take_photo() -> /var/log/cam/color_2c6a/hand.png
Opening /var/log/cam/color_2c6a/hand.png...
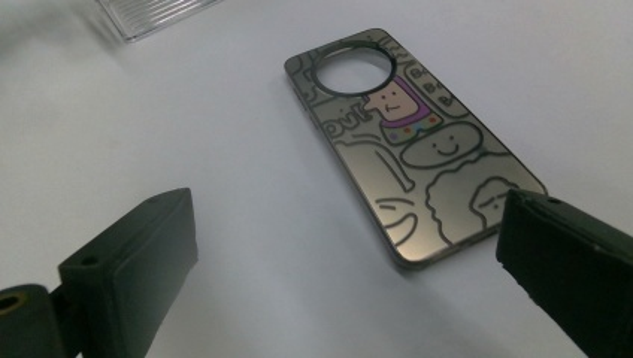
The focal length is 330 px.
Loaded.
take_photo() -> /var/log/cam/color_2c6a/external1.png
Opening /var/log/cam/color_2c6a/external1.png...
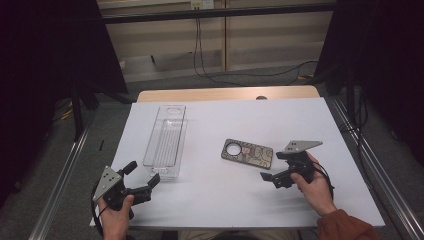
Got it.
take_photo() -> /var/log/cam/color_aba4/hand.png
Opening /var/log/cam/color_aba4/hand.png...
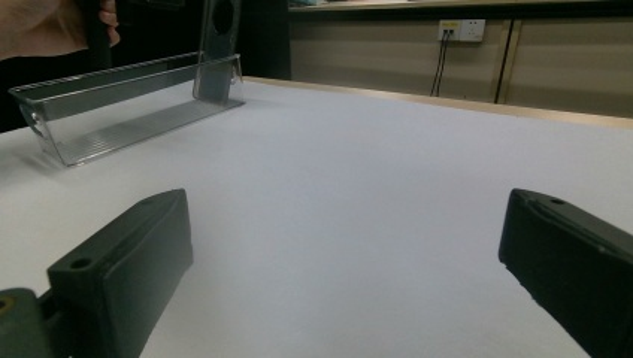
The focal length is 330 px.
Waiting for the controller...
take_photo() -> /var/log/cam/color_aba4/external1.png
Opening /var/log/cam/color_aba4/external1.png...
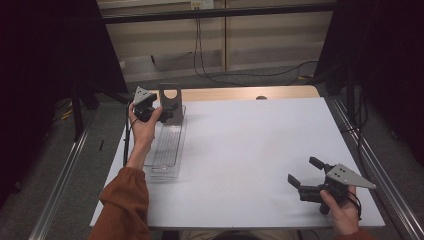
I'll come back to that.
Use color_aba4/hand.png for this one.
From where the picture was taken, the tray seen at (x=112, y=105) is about 35.5cm away.
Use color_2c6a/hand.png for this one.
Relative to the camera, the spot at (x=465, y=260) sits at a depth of 14.4cm.
